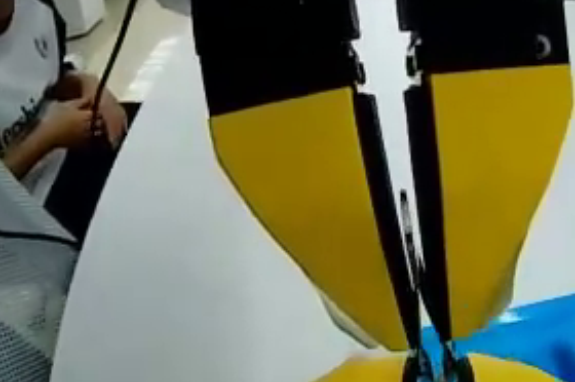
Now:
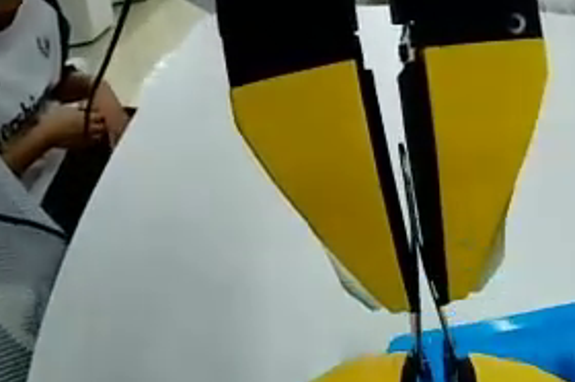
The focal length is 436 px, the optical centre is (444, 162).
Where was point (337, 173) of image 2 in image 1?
moved
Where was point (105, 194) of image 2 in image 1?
[110, 200]
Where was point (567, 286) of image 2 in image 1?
[563, 279]
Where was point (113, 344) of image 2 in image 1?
[129, 350]
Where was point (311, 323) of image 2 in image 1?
[319, 322]
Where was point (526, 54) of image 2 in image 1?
moved
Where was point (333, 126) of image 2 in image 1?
moved
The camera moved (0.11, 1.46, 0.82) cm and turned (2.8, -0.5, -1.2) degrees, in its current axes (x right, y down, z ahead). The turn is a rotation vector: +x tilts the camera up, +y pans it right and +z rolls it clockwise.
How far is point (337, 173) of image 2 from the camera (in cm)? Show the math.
Match in image 1: it moved, so can't triangulate
Estimated depth ≈ 6.7 cm
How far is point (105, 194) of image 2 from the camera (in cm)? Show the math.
Match in image 1: (110, 200)
Lens distortion: too large to triangulate
Estimated depth ≈ 29.4 cm
